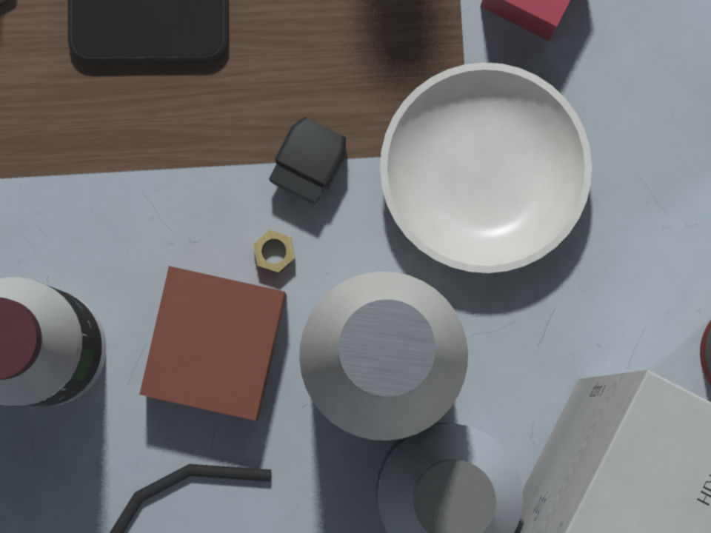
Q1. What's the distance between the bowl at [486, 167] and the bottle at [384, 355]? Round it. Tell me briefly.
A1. Approximately 25 centimetres.

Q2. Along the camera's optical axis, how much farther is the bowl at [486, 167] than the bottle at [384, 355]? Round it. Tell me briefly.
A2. Close to 23 centimetres.

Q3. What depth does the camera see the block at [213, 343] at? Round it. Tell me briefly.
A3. Somewhere near 81 centimetres.

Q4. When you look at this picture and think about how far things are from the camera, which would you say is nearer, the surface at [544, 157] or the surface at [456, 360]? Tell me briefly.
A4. The surface at [456, 360], it seems.

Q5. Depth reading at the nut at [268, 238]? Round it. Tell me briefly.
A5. About 83 centimetres.

